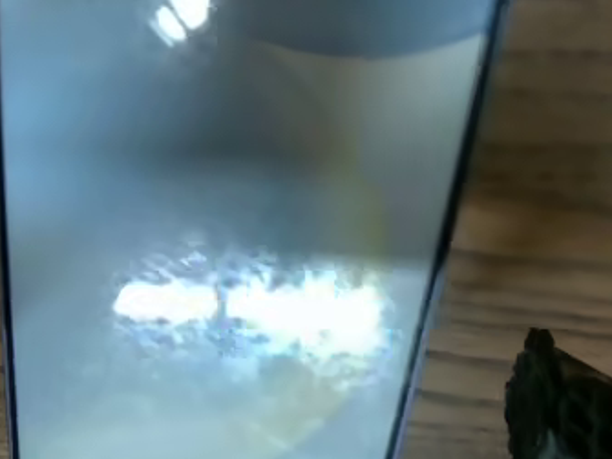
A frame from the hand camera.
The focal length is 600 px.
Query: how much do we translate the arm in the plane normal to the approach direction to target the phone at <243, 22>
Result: Right: 0 mm / up: 52 mm.
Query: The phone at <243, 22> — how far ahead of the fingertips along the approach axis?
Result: Roughly 15 mm.
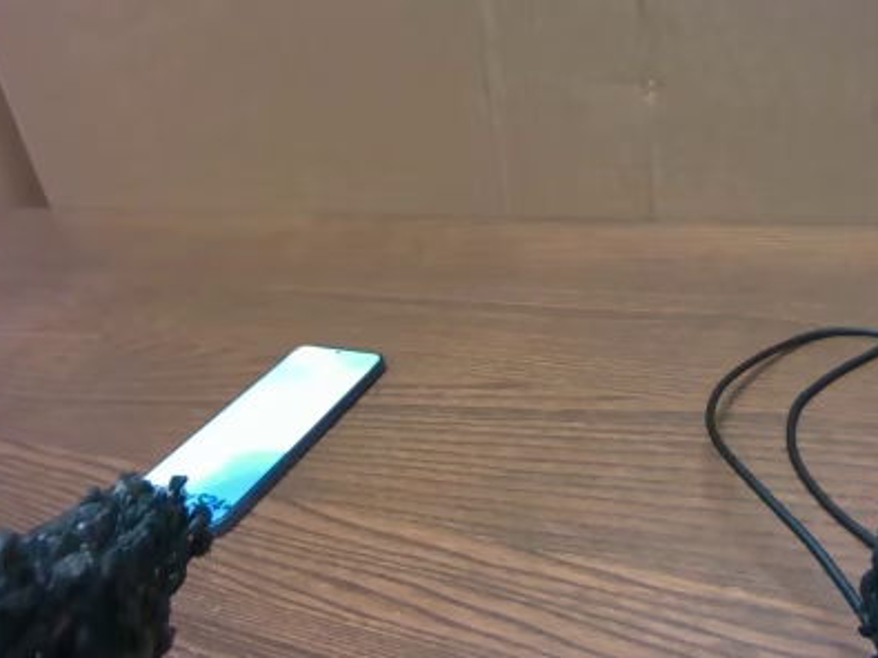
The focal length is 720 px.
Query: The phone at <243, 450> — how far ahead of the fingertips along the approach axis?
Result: Roughly 255 mm.
